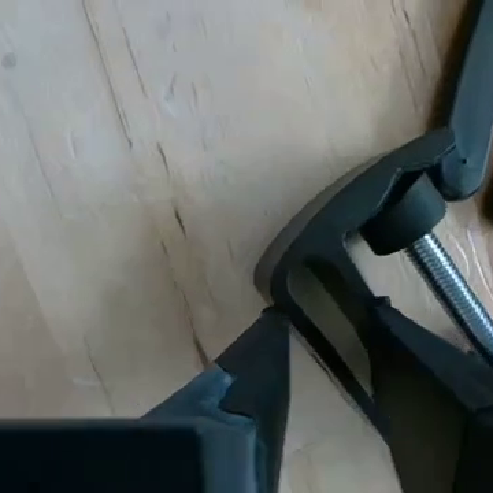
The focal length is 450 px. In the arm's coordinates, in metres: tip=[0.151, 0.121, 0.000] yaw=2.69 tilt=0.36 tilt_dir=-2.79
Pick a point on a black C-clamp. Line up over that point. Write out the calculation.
Black C-clamp: pixel (401, 217)
Spot straight below the gripper: (331, 322)
Offset right in the picture ~ 0.013 m
Offset up in the picture ~ 0.026 m
Picture right, in the arm's axes = (cos(yaw), sin(yaw)) = (cos(2.69), sin(2.69)) = (-0.900, 0.436)
Picture up, in the arm's axes = (-sin(yaw), cos(yaw)) = (-0.436, -0.900)
Move = offset right * picture right + offset up * picture up = 0.013 * (-0.900, 0.436) + 0.026 * (-0.436, -0.900) = (-0.023, -0.018) m
Goal = tip + move = (0.151, 0.121) + (-0.023, -0.018) = (0.128, 0.103) m
Length of the move = sqrt((-0.023)**2 + (-0.018)**2) = 0.029 m
Lined up to begin with (within 0.02 m)? 0.029 >= 0.02, so no
